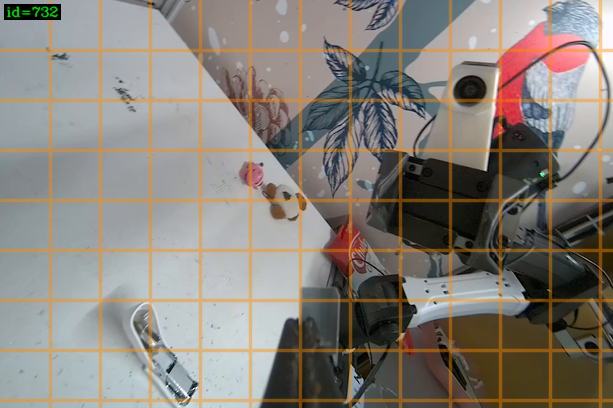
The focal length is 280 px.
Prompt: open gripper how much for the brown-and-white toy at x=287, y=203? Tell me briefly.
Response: Best guess: 3.5 in.

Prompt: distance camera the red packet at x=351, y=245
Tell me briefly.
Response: About 26.8 in.

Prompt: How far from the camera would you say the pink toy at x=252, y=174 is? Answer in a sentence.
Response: The depth is 22.4 in.

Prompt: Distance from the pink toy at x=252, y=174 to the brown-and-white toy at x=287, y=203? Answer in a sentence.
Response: It comes to 3.7 in.

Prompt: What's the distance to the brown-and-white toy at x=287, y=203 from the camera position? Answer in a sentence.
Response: It's roughly 23.4 in from the lens.

